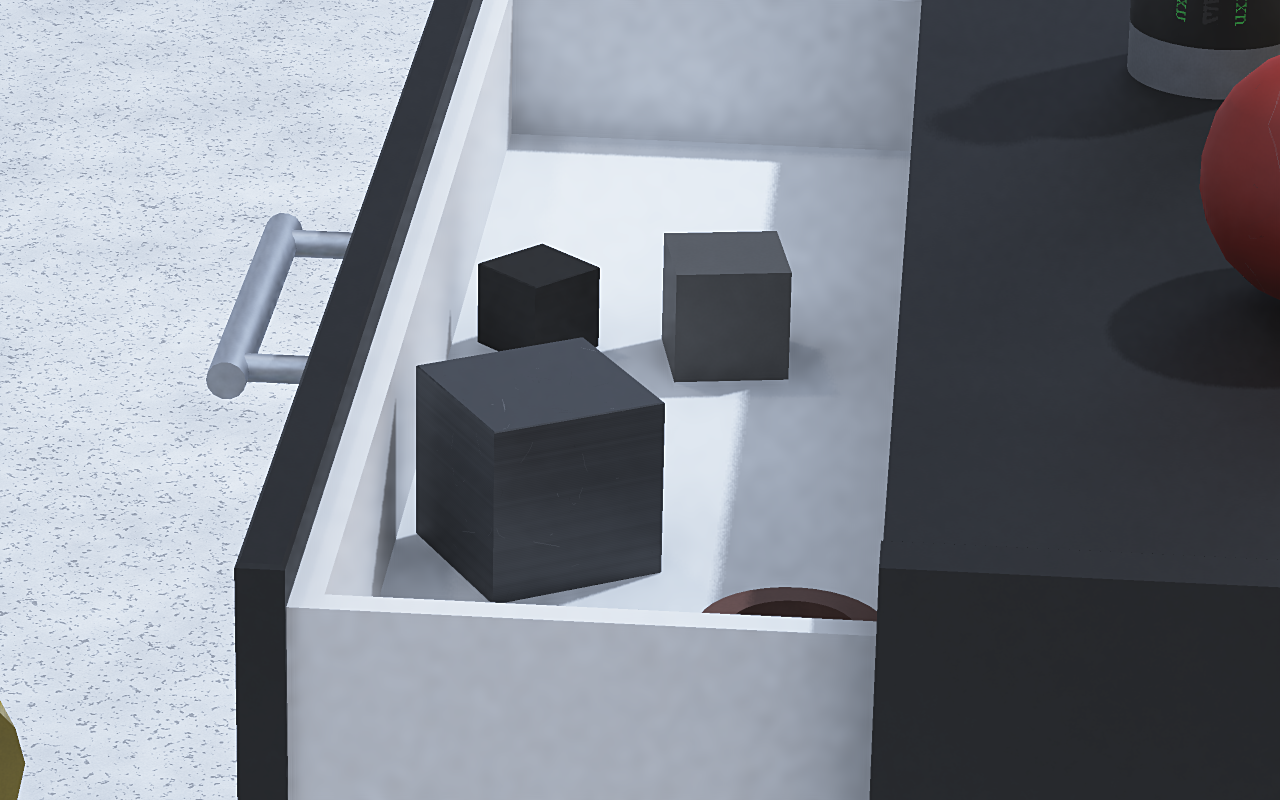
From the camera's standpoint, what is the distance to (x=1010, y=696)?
3.795ft

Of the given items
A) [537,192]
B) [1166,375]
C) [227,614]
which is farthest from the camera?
[227,614]

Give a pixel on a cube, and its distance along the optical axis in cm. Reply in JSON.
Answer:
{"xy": [726, 306], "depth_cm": 144.3}

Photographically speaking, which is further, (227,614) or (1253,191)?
(227,614)

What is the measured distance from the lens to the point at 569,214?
1573mm

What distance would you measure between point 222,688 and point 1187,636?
0.943 metres

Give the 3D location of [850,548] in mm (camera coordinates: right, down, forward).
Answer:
(56, 40, 1347)

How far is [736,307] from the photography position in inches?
56.81

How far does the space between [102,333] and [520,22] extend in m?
0.798

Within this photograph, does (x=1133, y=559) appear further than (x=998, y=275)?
No

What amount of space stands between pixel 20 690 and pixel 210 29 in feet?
2.711

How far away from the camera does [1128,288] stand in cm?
130.9

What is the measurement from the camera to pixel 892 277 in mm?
1529

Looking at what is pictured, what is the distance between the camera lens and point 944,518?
117.4 cm

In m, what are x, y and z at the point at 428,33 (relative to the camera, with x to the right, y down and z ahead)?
(-0.065, -0.112, 1.539)

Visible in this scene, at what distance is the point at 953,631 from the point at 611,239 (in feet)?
1.387

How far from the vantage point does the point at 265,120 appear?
104.83 inches

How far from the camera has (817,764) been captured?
3.919 feet
